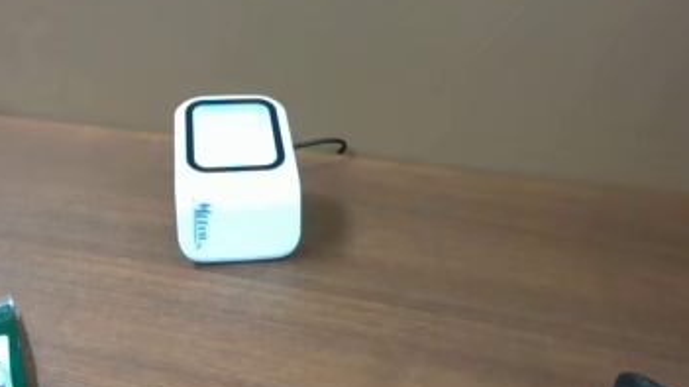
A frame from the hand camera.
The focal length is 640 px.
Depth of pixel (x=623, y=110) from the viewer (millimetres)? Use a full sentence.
Pixel (x=623, y=110) lies at roughly 586 mm from the camera.
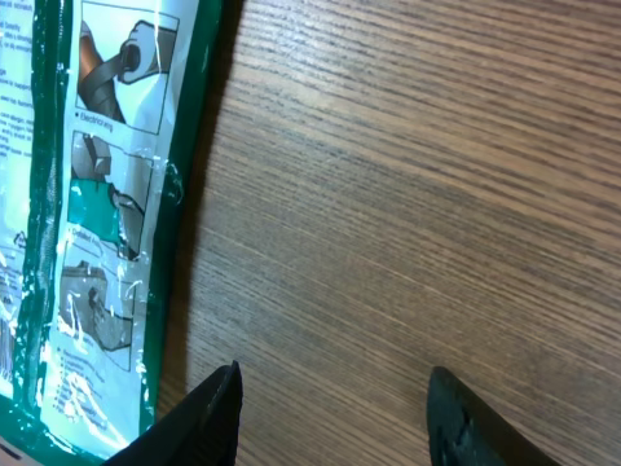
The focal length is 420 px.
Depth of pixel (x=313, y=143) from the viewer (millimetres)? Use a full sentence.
Pixel (x=313, y=143) lies at roughly 140 mm from the camera.
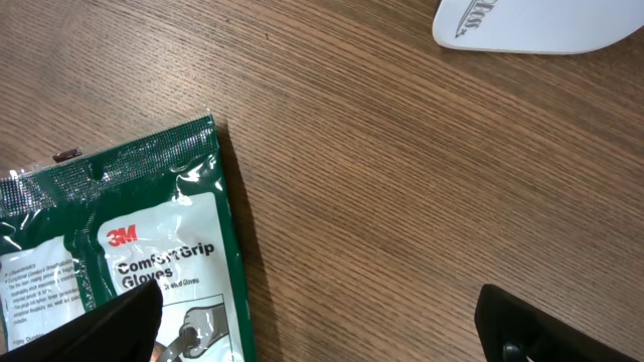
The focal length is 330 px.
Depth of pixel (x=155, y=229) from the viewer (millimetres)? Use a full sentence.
Pixel (x=155, y=229) lies at roughly 153 mm from the camera.
